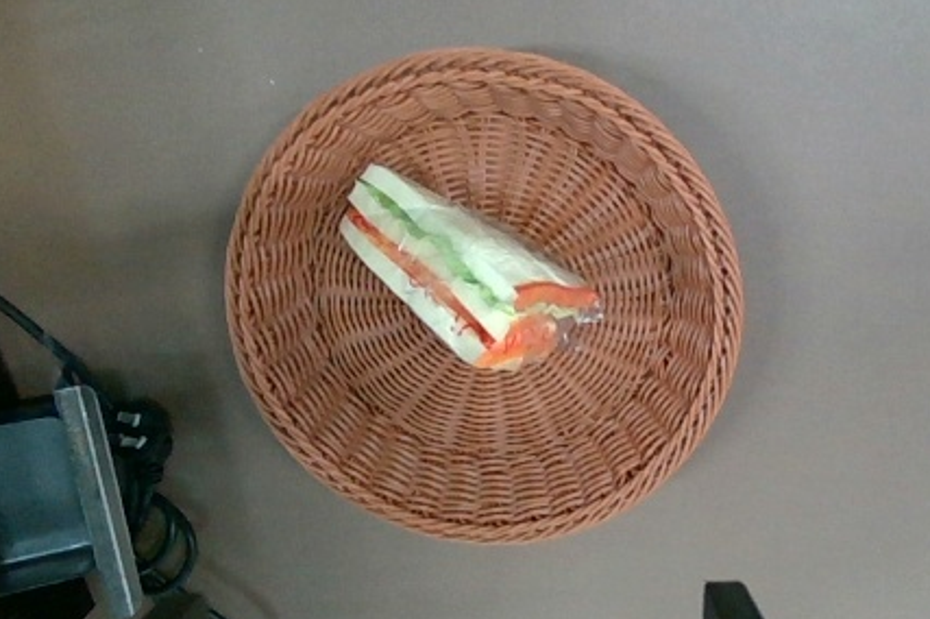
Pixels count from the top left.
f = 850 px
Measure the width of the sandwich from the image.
6.6 cm.
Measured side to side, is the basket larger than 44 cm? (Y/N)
N.
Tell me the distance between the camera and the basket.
55.4 cm.
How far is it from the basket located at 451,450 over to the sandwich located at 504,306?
18.6 cm.
